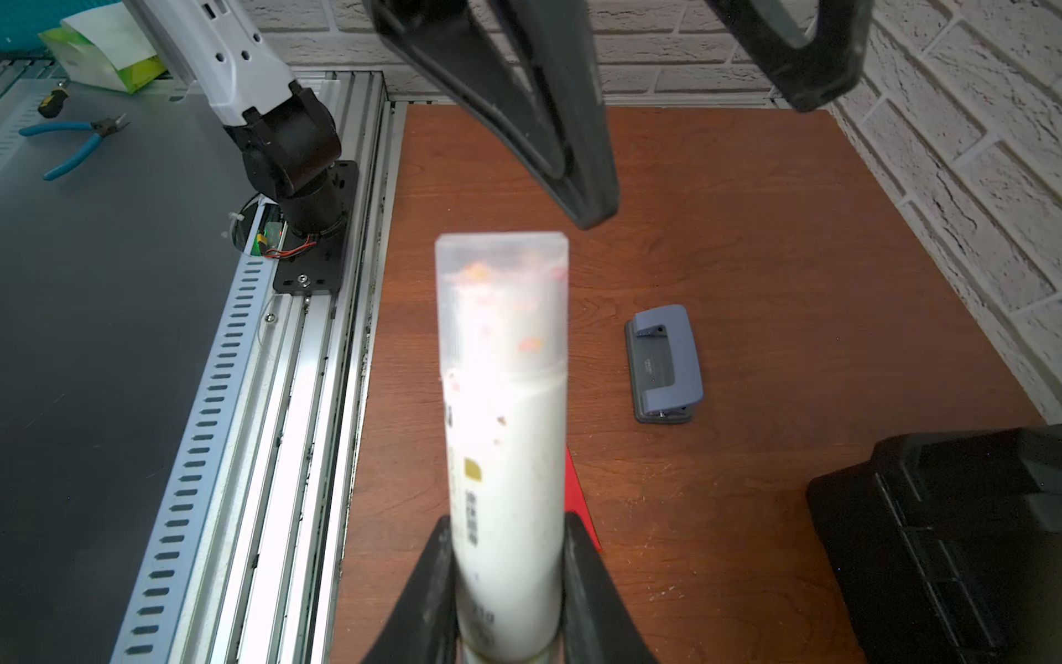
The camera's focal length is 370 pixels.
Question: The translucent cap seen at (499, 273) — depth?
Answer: Somewhere near 0.059m.

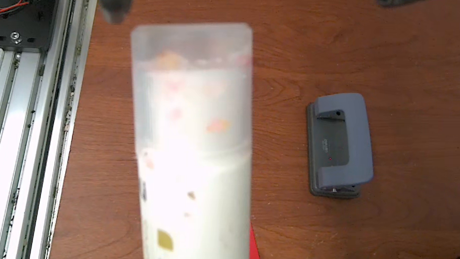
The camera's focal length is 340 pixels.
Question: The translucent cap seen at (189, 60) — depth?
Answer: Somewhere near 0.059m.

